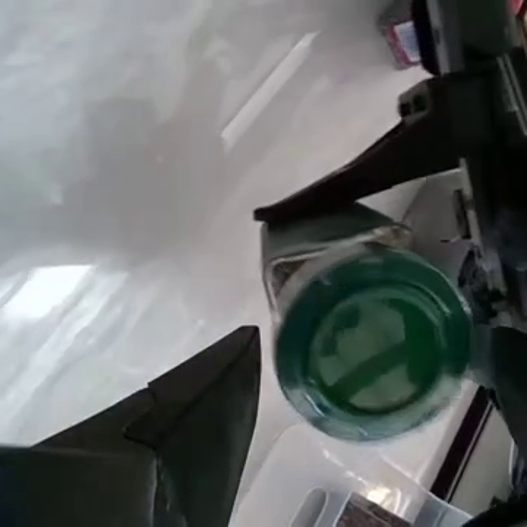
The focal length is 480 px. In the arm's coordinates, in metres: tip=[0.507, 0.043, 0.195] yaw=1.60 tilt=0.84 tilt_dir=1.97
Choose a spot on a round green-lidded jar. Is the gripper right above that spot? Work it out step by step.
Round green-lidded jar: pixel (372, 349)
Where the gripper would land: (379, 346)
Gap right in the picture ≈ -0.001 m
Gap up in the picture ≈ -0.001 m
Picture right, in the arm's axes = (cos(yaw), sin(yaw)) = (cos(1.60), sin(1.60)) = (-0.029, 1.000)
Picture up, in the arm's axes = (-sin(yaw), cos(yaw)) = (-1.000, -0.029)
Move = gap right × picture right + gap up × picture up = -0.001 × (-0.029, 1.000) + (-0.001) × (-1.000, -0.029) = (0.001, -0.001) m
Target = tip + move = (0.507, 0.043) + (0.001, -0.001) = (0.508, 0.042) m
Length of the move = √(0.001² + (-0.001)²) = 0.001 m
Lined up (within 0.02 m)? 0.001 < 0.02, so yes
